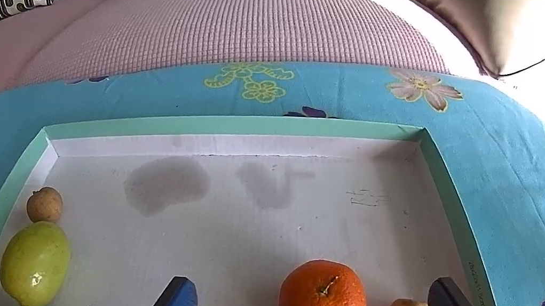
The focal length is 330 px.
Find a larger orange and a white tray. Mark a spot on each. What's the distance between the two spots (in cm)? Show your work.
Larger orange: pixel (323, 302), depth ≈ 12.9 cm
White tray: pixel (259, 200), depth ≈ 20.0 cm
Offset across the image ≈ 5.5 cm
Depth offset = 20.0 - 12.9 = 7.1 cm
Straight-line distance = √(offset across the image² + depth offset²) = √(5.5² + 7.1²) = 9.0 cm
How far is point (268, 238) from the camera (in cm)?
18.3
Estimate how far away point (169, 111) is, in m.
0.251
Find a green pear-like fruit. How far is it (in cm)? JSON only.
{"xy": [34, 265], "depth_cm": 11.9}
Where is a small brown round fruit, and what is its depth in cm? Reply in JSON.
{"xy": [44, 203], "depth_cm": 15.6}
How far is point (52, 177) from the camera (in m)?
0.193
